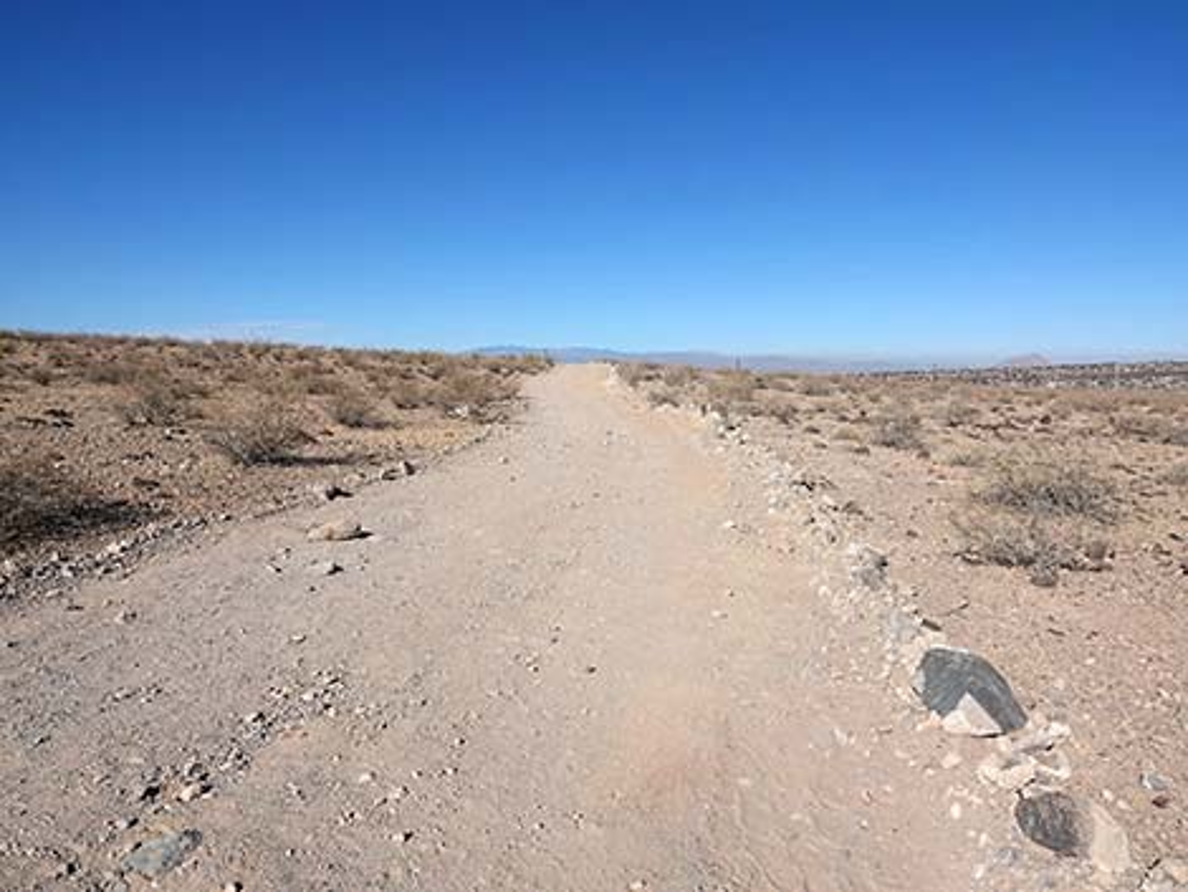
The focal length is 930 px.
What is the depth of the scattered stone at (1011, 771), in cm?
482.0
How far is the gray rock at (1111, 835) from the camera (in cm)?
412.1
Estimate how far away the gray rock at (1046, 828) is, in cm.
429.1
